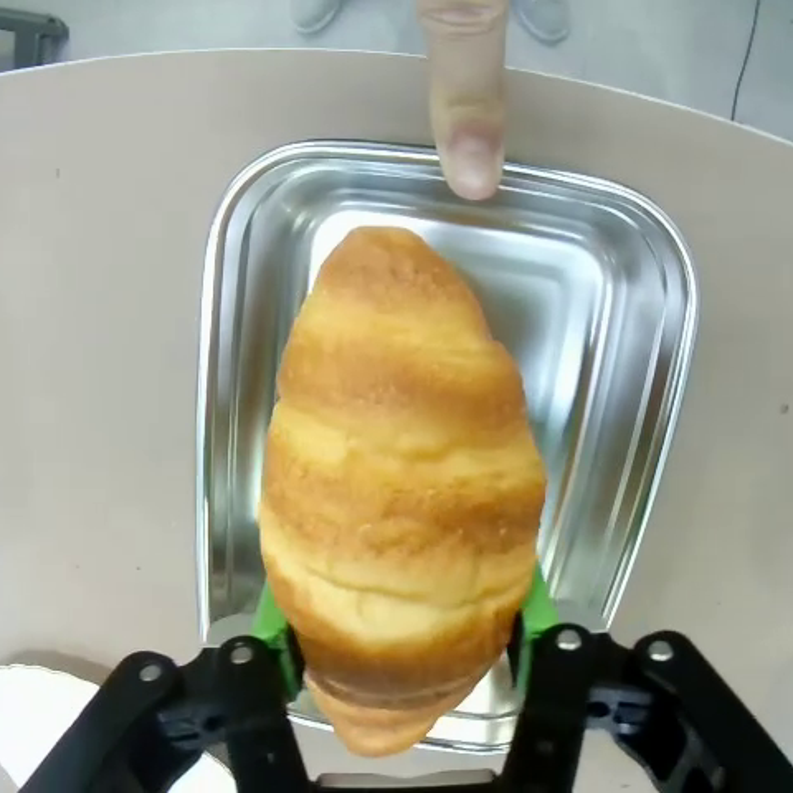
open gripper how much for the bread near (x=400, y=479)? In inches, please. 2.1 in
